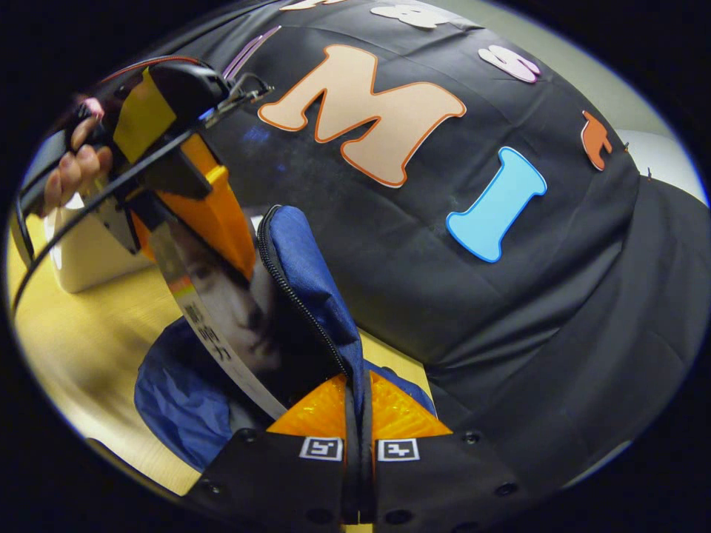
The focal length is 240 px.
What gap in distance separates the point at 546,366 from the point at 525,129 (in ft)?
2.632

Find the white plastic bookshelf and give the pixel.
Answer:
(88, 255)

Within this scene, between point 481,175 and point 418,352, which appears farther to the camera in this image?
point 418,352

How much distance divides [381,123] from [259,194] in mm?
325

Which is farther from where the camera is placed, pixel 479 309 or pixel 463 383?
pixel 463 383

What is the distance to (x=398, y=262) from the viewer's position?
0.516 m

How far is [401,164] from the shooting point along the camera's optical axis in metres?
0.442

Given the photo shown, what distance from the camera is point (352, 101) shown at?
1.260 feet

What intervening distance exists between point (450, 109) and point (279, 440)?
0.596 meters

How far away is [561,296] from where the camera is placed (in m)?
0.495

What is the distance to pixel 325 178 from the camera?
0.471 metres

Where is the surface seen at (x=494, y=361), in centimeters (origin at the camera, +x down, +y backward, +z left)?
(33.2, -58.5, -42.7)

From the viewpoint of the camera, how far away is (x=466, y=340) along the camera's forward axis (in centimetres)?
56.7

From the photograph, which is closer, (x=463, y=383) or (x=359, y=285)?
(x=359, y=285)

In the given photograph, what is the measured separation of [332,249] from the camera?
0.523 meters

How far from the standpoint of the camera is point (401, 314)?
559mm

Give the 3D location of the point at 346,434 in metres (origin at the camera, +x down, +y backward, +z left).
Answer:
(0.074, -0.070, 0.004)

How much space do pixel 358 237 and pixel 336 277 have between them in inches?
4.70

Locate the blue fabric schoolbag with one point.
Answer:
(184,400)
